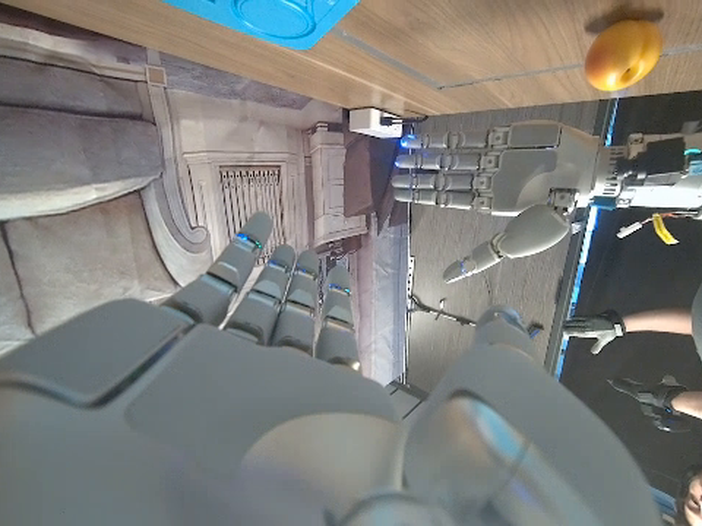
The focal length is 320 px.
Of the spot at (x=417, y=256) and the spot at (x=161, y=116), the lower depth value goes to the spot at (x=161, y=116).
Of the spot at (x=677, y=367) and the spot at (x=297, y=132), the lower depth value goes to the spot at (x=297, y=132).
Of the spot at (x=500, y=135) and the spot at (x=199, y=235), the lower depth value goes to the spot at (x=500, y=135).
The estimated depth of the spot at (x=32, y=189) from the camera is 39 cm.
